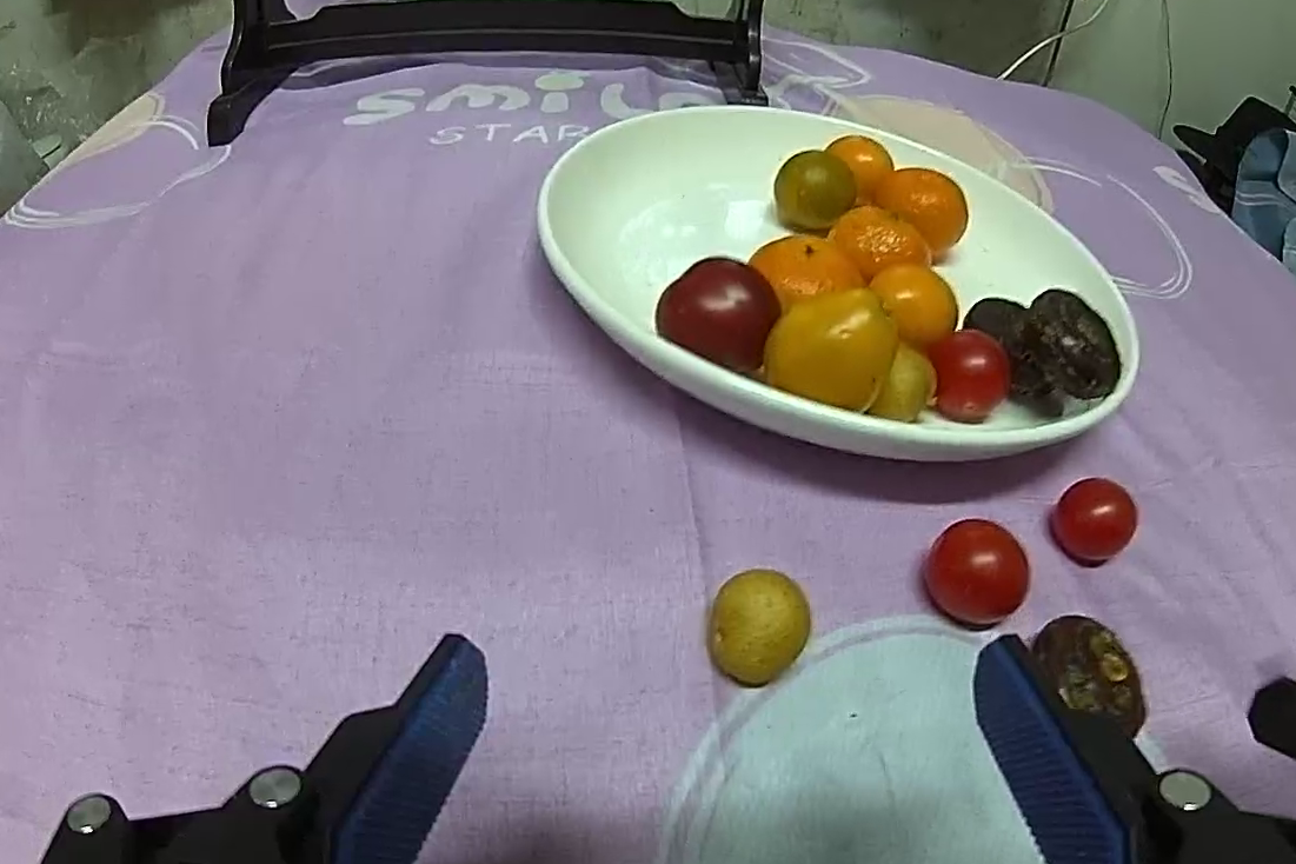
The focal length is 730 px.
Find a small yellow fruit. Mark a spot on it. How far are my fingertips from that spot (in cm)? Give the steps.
Where the fingertips would meet: at (726, 636), depth: about 13.1 cm
Small yellow fruit: at (758, 627), depth: about 16.8 cm
Ahead = object depth - fingertip depth = 16.8 - 13.1 = 3.7 cm
Right of the fingertips: about 0.8 cm
Down from the fingertips: about 0.8 cm
Total distance = sqrt(ahead^2 + right^2 + down^2) = sqrt(3.7^2 + 0.8^2 + 0.8^2) = 3.9 cm
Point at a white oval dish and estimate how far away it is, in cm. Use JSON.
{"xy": [635, 195], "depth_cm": 31.1}
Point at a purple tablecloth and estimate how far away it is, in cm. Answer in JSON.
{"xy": [199, 407], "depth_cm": 19.7}
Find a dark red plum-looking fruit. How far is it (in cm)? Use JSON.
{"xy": [719, 313], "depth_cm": 21.3}
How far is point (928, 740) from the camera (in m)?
0.173
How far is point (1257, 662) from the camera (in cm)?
20.2
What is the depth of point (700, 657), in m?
0.180
